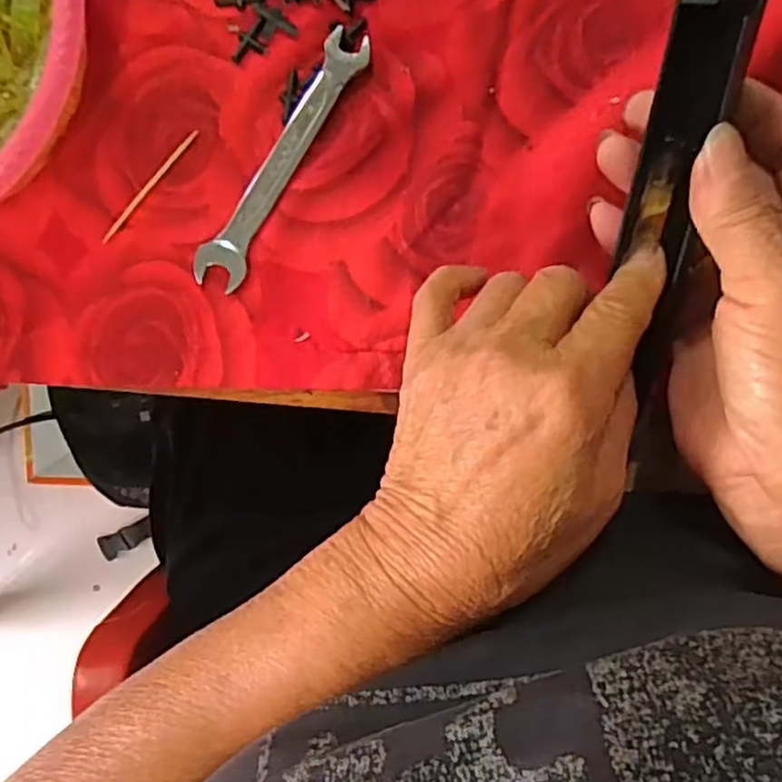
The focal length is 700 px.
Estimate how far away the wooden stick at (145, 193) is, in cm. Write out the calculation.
Opposite edges: (197, 130), (102, 242)
Physical size across the view ≈ 6.3 cm
Size in the image = √((197 - 102)² + (242 - 130)²) = 147 px
Distance from the camera = focal length · physical size / size in the image = 700 · 6.3 / 147 = 30.0 cm
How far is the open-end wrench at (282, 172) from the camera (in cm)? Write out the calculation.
Opposite edges: (347, 28), (200, 285)
Physical size across the view ≈ 12.5 cm
Size in the image = √((347 - 200)² + (285 - 28)²) = 296 px
Distance from the camera = focal length · physical size / size in the image = 700 · 12.5 / 296 = 29.6 cm
